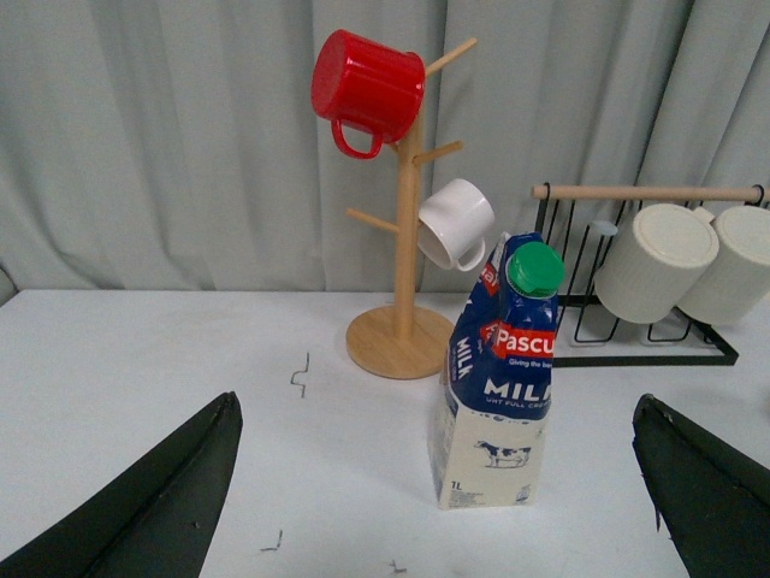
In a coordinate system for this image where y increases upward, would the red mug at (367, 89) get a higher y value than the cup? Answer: yes
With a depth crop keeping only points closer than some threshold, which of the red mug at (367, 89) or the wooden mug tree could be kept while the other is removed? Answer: the red mug
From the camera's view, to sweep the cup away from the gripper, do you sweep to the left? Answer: no
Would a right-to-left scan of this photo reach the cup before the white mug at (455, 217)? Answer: yes
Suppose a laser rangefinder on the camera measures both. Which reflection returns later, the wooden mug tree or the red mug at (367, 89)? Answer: the wooden mug tree
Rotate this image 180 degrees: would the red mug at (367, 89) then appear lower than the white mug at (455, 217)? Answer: yes
